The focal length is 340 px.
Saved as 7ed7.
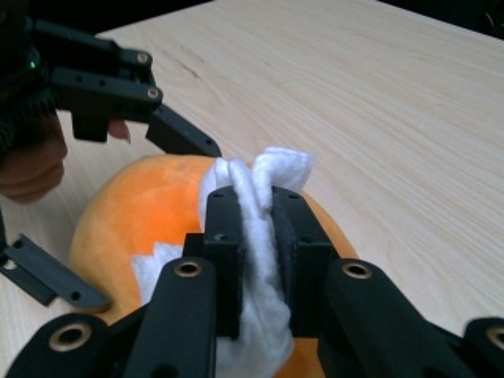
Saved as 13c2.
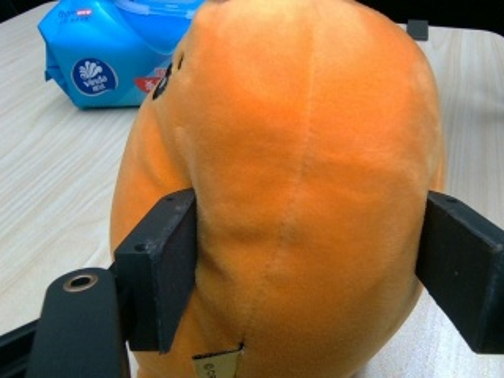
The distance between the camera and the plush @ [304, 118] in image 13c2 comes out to 69 millimetres.
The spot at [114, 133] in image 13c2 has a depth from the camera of 270 millimetres.
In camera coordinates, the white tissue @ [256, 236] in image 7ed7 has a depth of 90 millimetres.
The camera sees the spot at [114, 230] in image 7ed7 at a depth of 103 millimetres.
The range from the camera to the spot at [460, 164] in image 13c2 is 207 millimetres.
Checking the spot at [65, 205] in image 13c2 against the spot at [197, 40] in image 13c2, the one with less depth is the spot at [197, 40] in image 13c2.
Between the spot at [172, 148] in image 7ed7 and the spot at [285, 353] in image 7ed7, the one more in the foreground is the spot at [285, 353] in image 7ed7.
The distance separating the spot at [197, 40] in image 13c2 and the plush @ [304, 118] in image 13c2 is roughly 33 millimetres.
